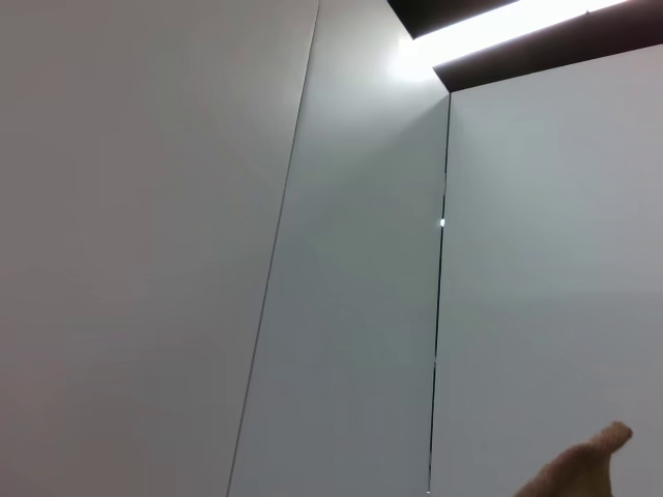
Compute the depth of the surface at (396, 66) in camera coordinates. No need to be exact.

1062 mm

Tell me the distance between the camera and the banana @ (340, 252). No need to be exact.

not found

What's the range from the camera to the surface at (554, 32)? No need to be exact.

3154 mm

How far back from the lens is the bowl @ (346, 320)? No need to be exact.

not in the image

I want to know how far the wall @ (208, 260) is from the camera. No need to be exact.

612 mm

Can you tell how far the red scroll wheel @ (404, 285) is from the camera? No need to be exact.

can't see any red scroll wheel

